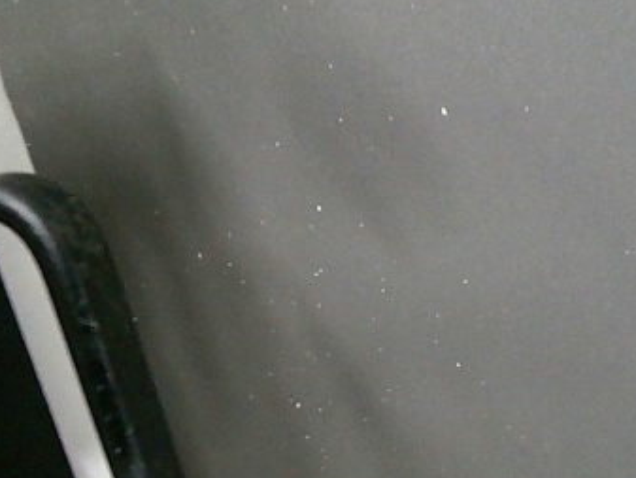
Estimate the distance between the camera and the surface at (552, 46). No need to be exact. Tell me briefly.
About 0.24 m.
The surface at (0, 401) closer than the surface at (416, 376)?
yes
Checking: how far is the surface at (552, 46) from the surface at (425, 210)? No need to be exact. Tell me briefly.
Somewhere around 0.07 m.
The surface at (342, 67) — depth? No need to be exact. Tell me briefly.
The depth is 0.26 m.
What distance separates the surface at (425, 367) from the surface at (0, 401)? No need to be exact. Tell me briefly.
It's about 0.16 m.
How far does the surface at (425, 367) lie from the point of view of this shot? No need to be exact. Tell me briefly.
Looks like 0.28 m.
